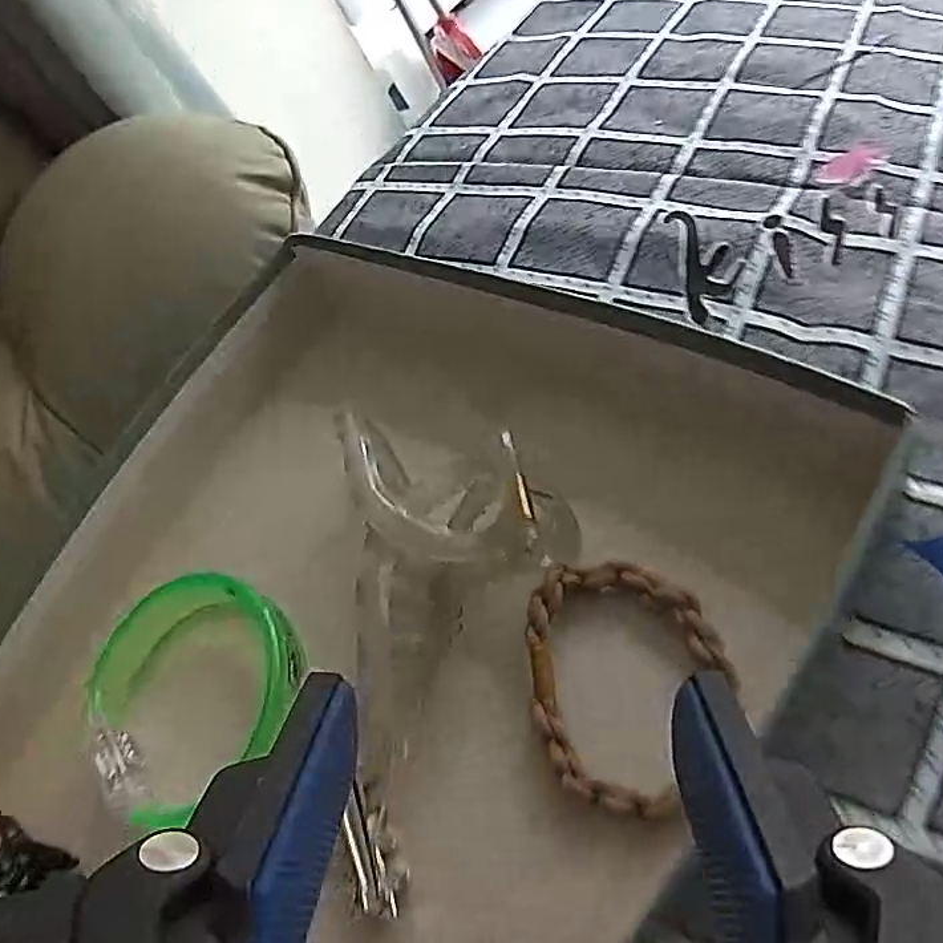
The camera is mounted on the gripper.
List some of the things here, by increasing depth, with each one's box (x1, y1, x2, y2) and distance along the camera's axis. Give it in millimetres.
- brown braided bracelet: [526, 562, 737, 821]; 174 mm
- green bracelet: [86, 572, 307, 831]; 229 mm

